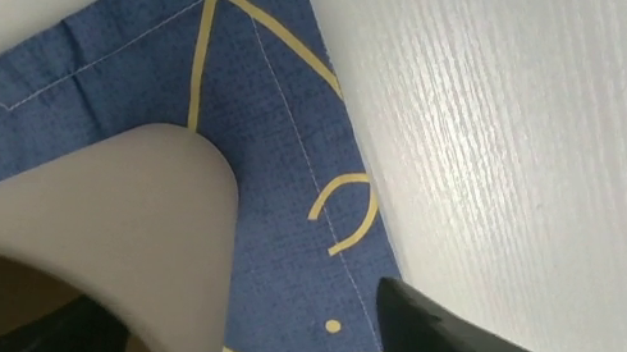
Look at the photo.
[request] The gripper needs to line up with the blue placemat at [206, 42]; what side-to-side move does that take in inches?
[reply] left by 0.7
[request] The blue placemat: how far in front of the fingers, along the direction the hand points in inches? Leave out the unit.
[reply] 3.5
